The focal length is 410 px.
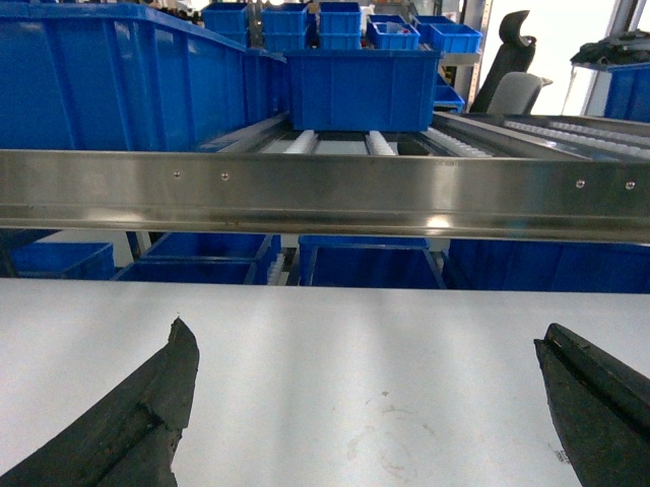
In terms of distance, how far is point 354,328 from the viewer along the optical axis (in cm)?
49.6

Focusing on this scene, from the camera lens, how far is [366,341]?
0.476m

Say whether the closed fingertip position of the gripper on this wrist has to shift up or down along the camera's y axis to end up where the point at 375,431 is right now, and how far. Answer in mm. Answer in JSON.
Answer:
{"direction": "down", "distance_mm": 141}

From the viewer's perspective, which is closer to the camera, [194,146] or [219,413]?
[219,413]

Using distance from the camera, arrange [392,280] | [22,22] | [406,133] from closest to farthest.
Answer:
[22,22]
[406,133]
[392,280]

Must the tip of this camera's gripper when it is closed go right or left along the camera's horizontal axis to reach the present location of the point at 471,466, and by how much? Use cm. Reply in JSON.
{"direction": "right", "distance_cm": 10.8}

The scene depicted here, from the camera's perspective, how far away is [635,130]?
3.373ft

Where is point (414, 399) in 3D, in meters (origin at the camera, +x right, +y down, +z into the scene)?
(0.080, 0.146, 0.402)

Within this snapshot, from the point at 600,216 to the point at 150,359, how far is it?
0.555m

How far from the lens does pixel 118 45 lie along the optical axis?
0.439 m

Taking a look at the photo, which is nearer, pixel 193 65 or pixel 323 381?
pixel 323 381

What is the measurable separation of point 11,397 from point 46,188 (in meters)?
0.236

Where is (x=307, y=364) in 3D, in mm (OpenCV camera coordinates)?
(-29, 122, 441)

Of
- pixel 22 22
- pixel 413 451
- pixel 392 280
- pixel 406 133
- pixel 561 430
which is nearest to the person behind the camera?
pixel 561 430

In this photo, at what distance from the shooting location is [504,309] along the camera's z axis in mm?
534

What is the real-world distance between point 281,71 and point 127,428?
1101 mm

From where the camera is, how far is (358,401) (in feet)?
1.312

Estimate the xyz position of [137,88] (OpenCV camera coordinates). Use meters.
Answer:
(-0.220, -0.184, 0.456)

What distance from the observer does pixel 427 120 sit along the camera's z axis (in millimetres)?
928

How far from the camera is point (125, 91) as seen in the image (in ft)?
1.506

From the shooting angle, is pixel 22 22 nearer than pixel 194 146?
Yes

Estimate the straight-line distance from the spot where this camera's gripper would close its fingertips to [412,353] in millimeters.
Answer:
379

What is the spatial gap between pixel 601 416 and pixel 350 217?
436 millimetres

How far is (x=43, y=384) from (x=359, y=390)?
323mm

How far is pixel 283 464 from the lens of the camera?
0.342m

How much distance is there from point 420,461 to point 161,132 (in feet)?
1.495

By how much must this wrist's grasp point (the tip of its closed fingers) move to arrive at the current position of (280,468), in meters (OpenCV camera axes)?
(-0.053, 0.158, 0.239)
